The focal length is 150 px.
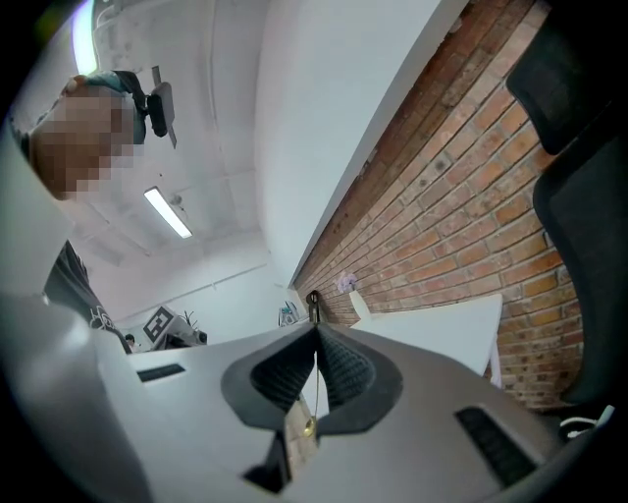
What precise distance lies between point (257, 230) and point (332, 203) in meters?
3.32

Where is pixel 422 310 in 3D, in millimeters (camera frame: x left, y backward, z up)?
(-493, -572, -280)

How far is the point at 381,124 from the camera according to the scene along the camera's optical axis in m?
0.40

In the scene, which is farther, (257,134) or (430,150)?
(257,134)

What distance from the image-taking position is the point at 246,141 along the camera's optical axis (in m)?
1.69

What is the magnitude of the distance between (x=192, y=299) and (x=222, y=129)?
3.23 m

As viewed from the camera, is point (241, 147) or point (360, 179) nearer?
point (360, 179)

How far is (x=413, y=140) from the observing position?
0.40 metres

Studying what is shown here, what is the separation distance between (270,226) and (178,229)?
5.459ft

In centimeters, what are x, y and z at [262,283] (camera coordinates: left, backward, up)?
(119.5, -318.0, -74.1)

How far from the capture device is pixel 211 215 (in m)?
2.57

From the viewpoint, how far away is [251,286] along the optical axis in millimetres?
3089

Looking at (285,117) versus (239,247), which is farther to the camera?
(239,247)

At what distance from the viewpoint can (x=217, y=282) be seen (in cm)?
289.9

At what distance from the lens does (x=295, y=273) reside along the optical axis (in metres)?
2.19

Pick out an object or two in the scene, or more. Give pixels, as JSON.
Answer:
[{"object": "spoon", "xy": [308, 423]}]

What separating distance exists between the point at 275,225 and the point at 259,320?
6.810ft

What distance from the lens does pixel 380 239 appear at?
2.336 ft
